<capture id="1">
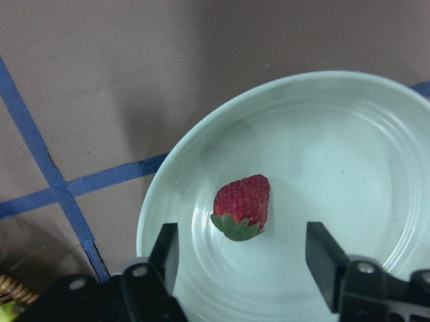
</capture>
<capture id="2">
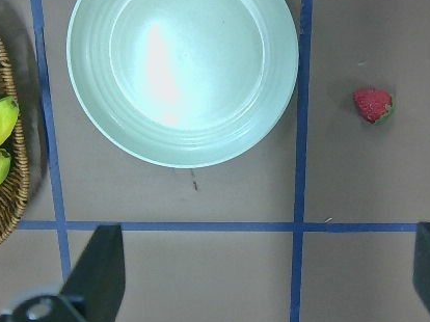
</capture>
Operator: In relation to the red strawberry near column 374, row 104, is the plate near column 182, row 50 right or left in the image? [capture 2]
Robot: Left.
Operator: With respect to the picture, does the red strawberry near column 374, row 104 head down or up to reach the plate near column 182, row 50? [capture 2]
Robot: Up.
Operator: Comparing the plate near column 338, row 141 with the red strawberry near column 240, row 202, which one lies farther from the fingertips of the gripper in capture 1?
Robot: The plate.
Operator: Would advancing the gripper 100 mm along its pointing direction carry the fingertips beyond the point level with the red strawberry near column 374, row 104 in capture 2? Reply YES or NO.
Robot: NO.
